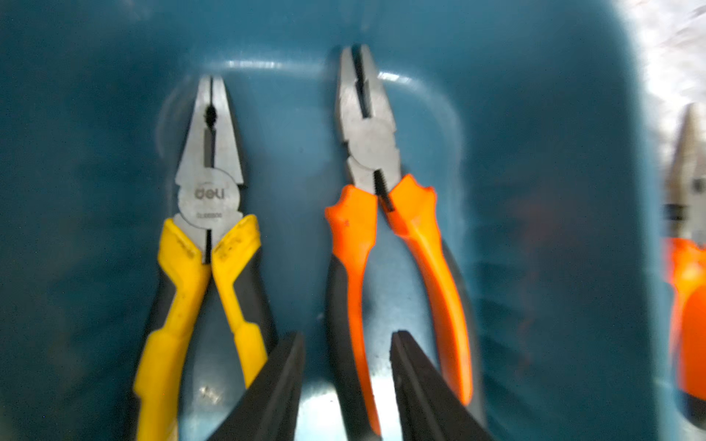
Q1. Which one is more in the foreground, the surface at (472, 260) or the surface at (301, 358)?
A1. Looks like the surface at (301, 358).

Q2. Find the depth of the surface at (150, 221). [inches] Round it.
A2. That's 4 in.

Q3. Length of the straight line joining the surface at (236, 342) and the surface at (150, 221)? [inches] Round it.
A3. Roughly 2 in in a straight line.

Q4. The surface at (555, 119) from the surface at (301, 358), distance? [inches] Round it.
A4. approx 4 in

